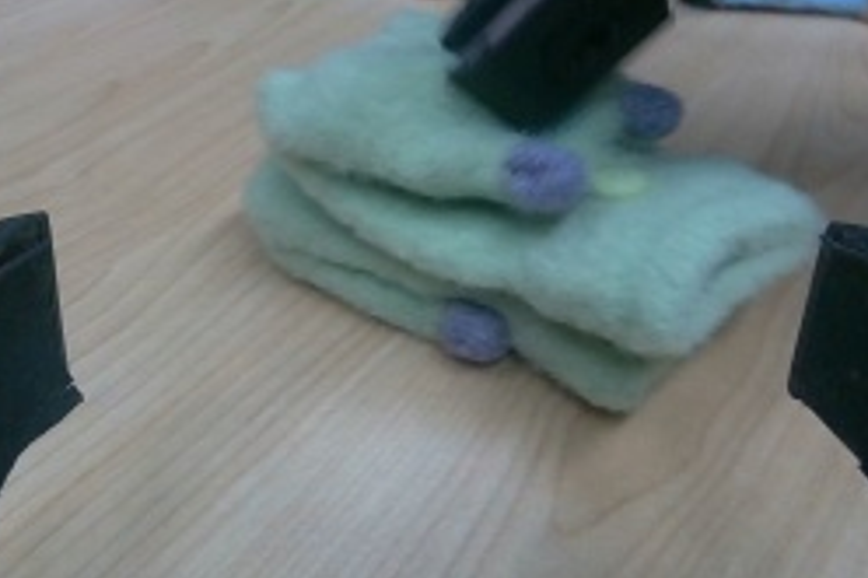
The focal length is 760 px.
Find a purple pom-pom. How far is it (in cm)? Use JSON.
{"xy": [474, 324], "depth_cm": 16.2}
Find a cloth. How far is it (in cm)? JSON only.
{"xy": [586, 267], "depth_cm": 14.5}
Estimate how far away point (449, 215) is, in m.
0.17
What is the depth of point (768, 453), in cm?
14.5
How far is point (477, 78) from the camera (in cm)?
15.3
